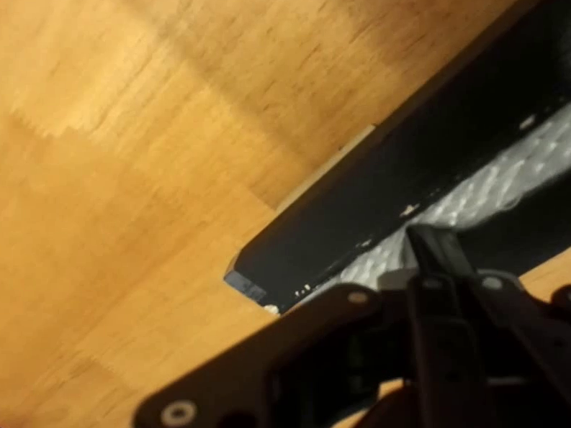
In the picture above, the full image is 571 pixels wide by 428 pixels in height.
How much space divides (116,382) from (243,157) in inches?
8.21

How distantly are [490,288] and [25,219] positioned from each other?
0.248 m

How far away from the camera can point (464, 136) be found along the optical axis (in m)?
0.141

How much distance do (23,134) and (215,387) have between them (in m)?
0.206

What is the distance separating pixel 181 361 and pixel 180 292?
0.061 m

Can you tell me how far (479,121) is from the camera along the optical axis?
138 mm

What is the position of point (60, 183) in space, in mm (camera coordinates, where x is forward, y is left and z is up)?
(269, 109, 15)

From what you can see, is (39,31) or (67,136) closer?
(39,31)

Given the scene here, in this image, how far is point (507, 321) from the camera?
10.3 centimetres

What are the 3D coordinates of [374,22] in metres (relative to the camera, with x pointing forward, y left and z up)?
(0.186, -0.032, 0.069)

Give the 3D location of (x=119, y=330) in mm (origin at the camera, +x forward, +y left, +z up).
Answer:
(327, 98, -69)

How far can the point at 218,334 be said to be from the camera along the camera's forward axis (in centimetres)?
31.0

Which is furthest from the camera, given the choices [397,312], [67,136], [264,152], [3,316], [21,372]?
[21,372]

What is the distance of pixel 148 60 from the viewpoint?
0.217 metres

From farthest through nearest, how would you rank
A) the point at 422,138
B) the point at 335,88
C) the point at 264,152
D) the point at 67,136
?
the point at 67,136
the point at 264,152
the point at 335,88
the point at 422,138

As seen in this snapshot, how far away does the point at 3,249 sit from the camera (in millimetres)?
307

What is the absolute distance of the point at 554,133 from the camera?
5.24 inches

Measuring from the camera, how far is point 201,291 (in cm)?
29.1

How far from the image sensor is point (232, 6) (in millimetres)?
196

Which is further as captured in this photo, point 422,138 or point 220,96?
point 220,96

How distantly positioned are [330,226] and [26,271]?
0.218m

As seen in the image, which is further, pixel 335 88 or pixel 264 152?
pixel 264 152

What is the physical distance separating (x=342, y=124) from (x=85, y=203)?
0.139 meters
